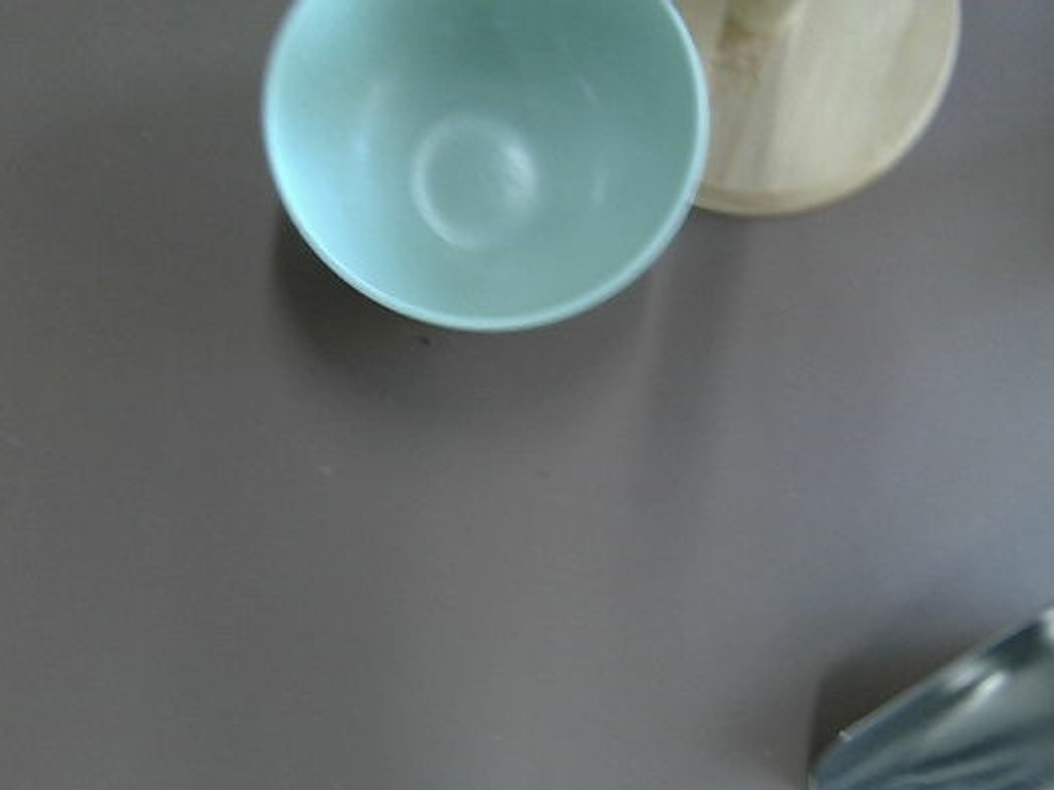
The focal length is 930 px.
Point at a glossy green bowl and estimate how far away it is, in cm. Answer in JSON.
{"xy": [483, 153], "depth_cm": 33.9}
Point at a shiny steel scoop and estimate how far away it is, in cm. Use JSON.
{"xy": [1024, 756], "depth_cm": 31.7}
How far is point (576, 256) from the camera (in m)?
0.328
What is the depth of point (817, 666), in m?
0.344
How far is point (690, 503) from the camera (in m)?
0.343
